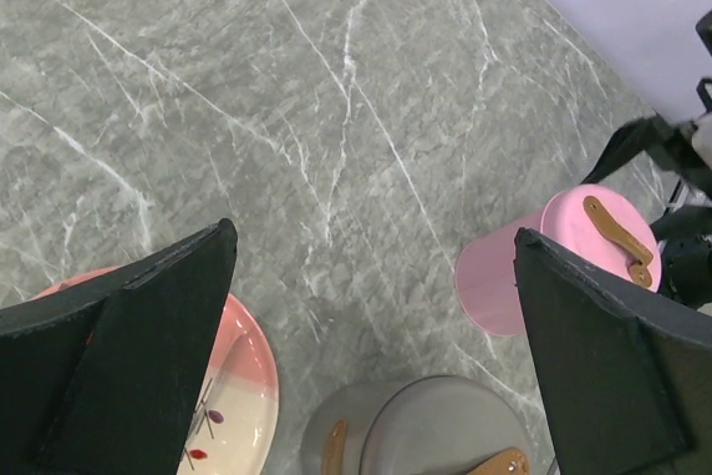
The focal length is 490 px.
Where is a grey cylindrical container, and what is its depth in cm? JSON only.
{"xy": [432, 425], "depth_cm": 27.2}
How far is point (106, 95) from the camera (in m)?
0.432
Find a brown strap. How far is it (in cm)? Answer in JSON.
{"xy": [606, 225], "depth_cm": 38.4}
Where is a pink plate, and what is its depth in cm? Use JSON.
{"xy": [235, 418], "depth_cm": 37.1}
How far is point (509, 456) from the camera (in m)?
0.280
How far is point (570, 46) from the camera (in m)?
0.737
